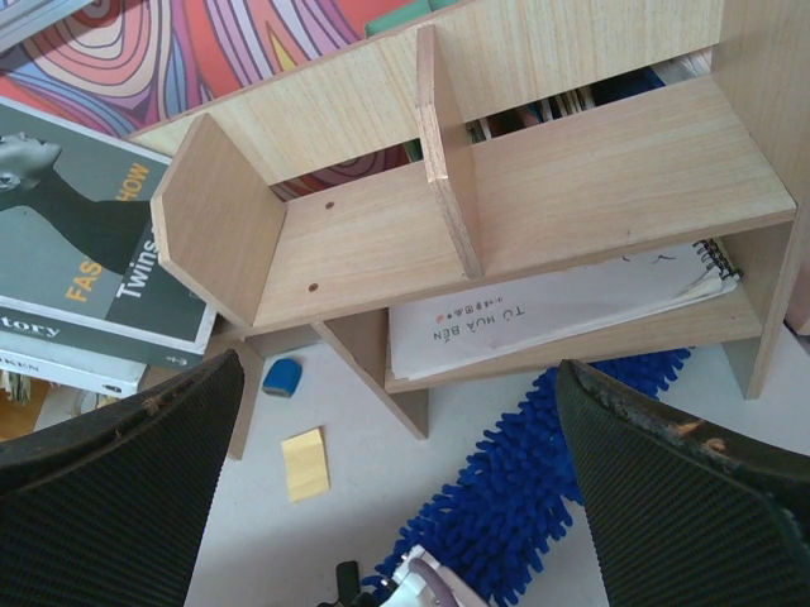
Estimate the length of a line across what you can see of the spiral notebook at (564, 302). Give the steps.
True size ≈ 29.2 cm
Edge pixels: (391, 346), (728, 262)
Size in the image = √((728 - 391)² + (346 - 262)²) = 347 px
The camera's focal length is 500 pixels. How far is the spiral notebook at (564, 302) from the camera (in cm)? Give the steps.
Distance from the camera = focal length × true size / size in the image = 500 × 29.2 / 347 = 42.1 cm
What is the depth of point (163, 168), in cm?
41.8
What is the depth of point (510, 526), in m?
0.365
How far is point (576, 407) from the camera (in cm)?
13.4
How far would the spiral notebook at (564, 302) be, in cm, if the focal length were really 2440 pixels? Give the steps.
Distance from the camera = focal length × true size / size in the image = 2440 × 29.2 / 347 = 205.3 cm
